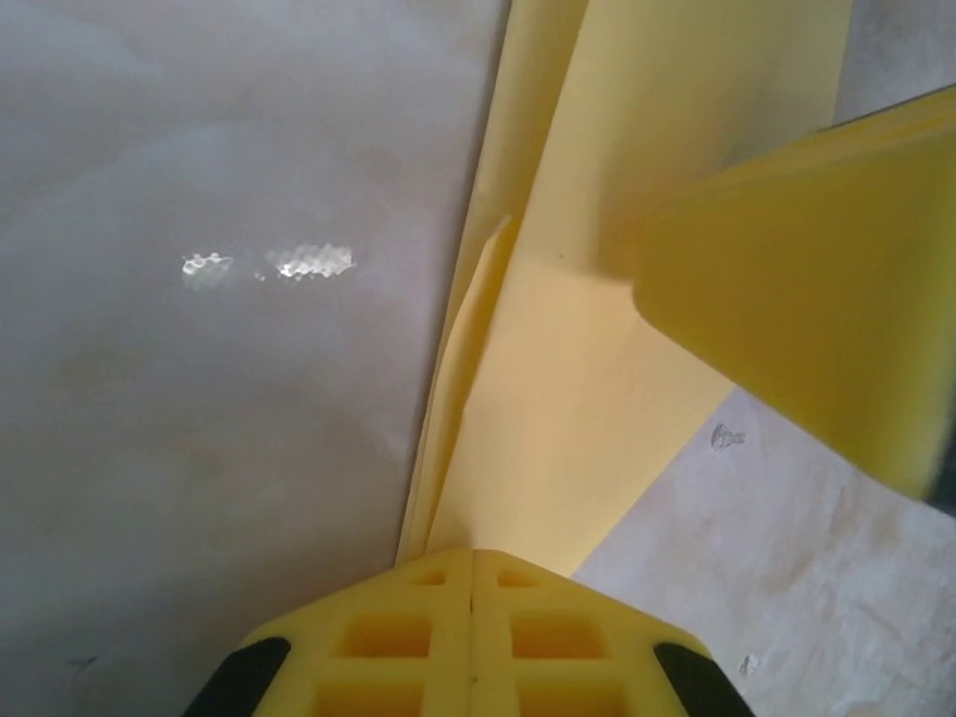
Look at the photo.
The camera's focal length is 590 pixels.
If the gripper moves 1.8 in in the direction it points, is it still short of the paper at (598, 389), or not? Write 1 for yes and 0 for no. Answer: 0
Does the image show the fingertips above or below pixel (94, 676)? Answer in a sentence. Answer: The fingertips appear above pixel (94, 676) in the image.
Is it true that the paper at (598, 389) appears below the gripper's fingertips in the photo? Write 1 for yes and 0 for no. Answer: 0.
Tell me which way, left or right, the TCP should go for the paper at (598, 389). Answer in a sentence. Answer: To center on the paper at (598, 389), the arm must translate right.
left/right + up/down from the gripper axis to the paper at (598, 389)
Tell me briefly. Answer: The gripper should go 0.9 in right and 0.9 in up.
